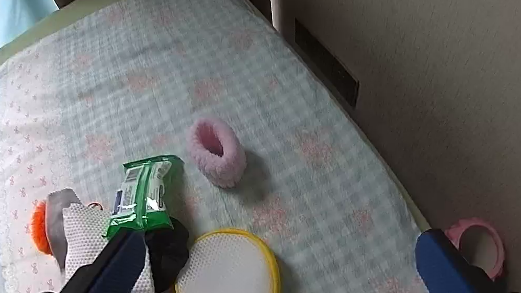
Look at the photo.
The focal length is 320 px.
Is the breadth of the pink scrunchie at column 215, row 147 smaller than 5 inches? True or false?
True.
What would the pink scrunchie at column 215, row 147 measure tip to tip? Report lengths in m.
0.081 meters.
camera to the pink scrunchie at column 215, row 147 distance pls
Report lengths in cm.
34.8 centimeters.
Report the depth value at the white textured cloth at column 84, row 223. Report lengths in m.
0.293 meters.
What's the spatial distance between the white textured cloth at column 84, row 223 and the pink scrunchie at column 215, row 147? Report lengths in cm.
17.1 centimeters.
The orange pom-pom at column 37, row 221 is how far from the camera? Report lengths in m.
0.293 meters.
